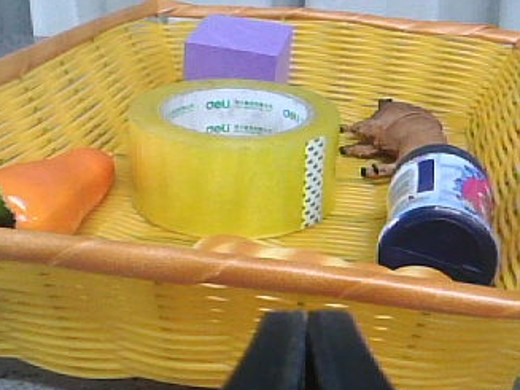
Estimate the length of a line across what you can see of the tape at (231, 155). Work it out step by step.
Actual span ≈ 10.1 cm
Edge pixels: (131, 158), (334, 158)
Apparent span = 334 − 131 = 203 px
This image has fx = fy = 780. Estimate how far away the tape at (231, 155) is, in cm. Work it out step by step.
Distance from the camera = focal length × actual span ÷ apparent span = 780 × 10.1 ÷ 203 = 38.8 cm
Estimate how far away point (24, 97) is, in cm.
40.7
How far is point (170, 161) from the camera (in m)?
0.36
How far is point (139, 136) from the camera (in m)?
0.38
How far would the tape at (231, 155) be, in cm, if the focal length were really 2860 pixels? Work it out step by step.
Distance from the camera = focal length × actual span ÷ apparent span = 2860 × 10.1 ÷ 203 = 142.3 cm
